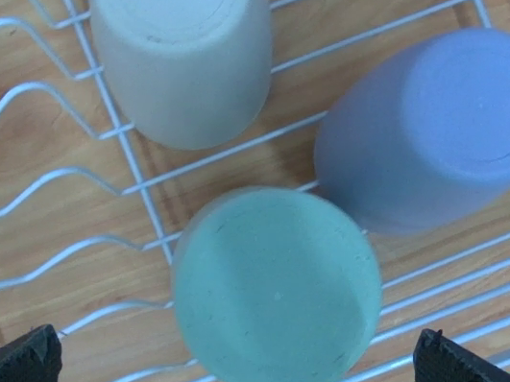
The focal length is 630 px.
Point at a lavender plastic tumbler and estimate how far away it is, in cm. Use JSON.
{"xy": [436, 132], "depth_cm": 20.2}
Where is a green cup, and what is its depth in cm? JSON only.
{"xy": [279, 283], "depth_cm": 17.7}
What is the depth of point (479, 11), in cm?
32.5
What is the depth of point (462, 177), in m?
0.20
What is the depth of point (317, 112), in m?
0.33
